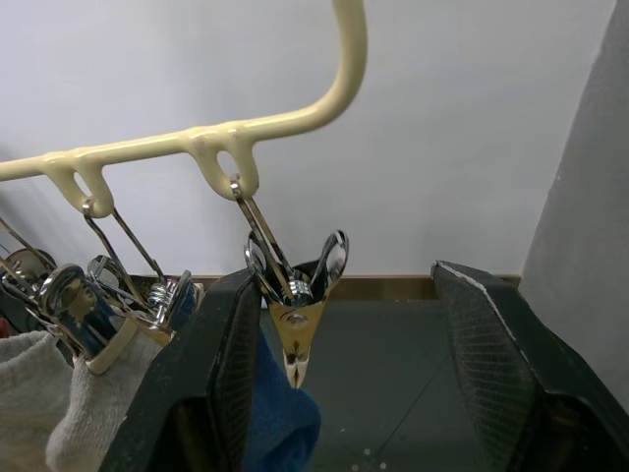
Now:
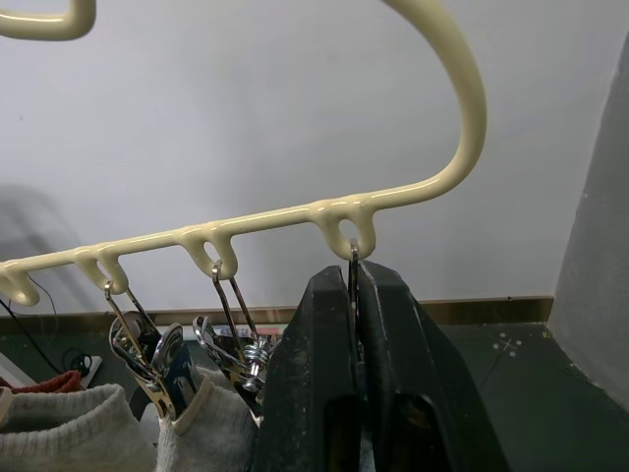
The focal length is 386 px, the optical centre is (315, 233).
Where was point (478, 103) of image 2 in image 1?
moved
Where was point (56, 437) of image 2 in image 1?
out of view
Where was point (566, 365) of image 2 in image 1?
hidden
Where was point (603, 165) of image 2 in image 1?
[578, 147]
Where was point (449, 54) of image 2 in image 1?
moved
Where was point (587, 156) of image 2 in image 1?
[563, 137]
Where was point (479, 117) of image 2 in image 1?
moved
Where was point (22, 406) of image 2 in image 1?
out of view
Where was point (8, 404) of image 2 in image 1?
out of view
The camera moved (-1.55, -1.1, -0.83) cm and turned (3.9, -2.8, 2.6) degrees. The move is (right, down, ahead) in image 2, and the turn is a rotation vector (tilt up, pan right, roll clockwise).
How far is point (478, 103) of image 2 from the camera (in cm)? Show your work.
Same point in image 1: it moved, so can't triangulate
Estimated depth ~ 8.8 cm
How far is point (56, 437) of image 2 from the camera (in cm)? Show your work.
Same point in image 1: out of view, so can't triangulate
Estimated depth ~ 16.3 cm
